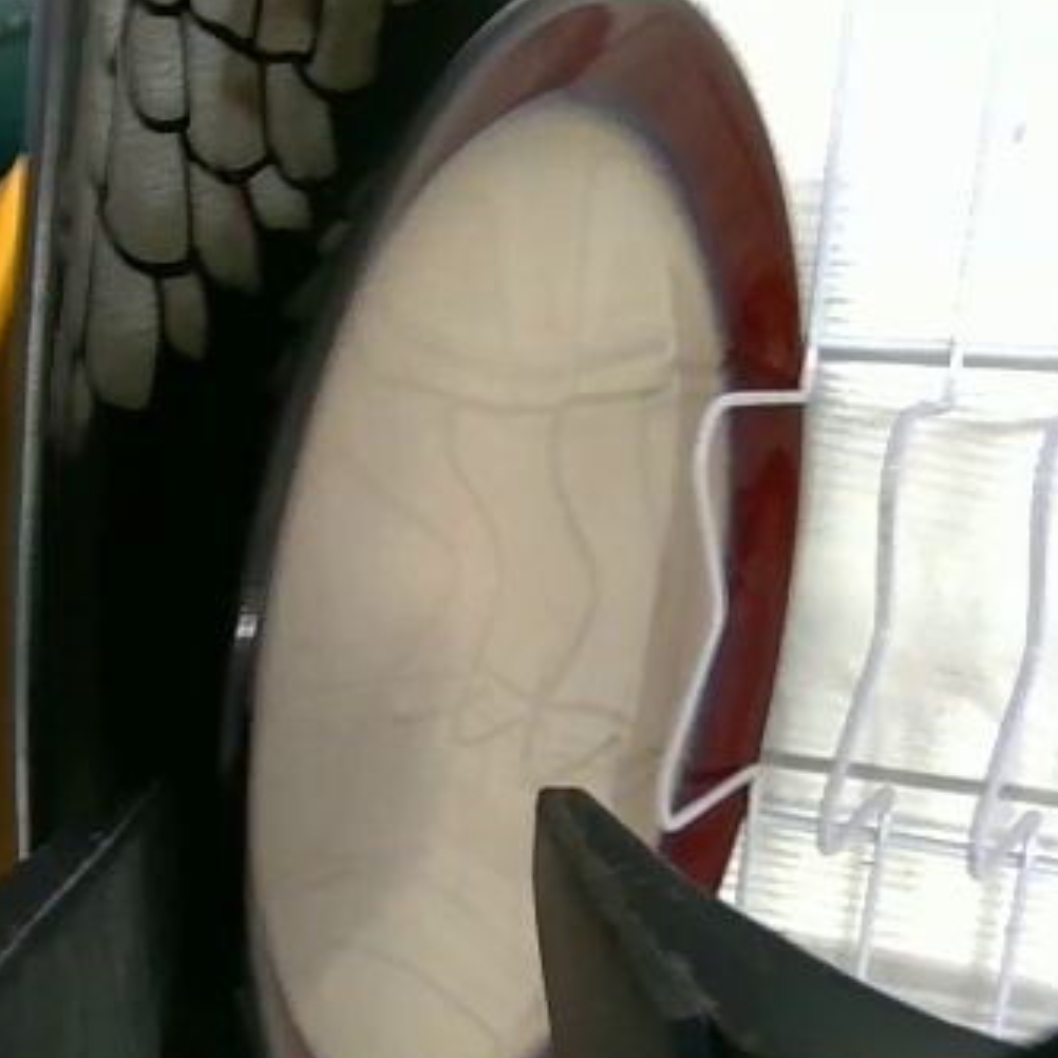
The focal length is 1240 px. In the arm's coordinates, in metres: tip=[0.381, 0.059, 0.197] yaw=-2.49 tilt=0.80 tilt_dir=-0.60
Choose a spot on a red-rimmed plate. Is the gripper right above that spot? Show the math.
Red-rimmed plate: pixel (476, 597)
Where the gripper would land: (503, 708)
Gap right in the image ≈ -0.002 m
Gap up in the image ≈ 0.020 m
Image right, in the arm's axes = (cos(yaw), sin(yaw)) = (cos(-2.49), sin(-2.49)) = (-0.795, -0.606)
Image up, in the arm's axes = (-sin(yaw), cos(yaw)) = (0.606, -0.795)
Move = gap right · image right + gap up · image up = -0.002 · (-0.795, -0.606) + 0.020 · (0.606, -0.795) = (0.014, -0.015) m
Target = tip + move = (0.381, 0.059) + (0.014, -0.015) = (0.395, 0.044) m
Distance to move = √(0.014² + (-0.015)²) = 0.021 m
Lined up (within 0.02 m)? 0.021 ≥ 0.02, so no
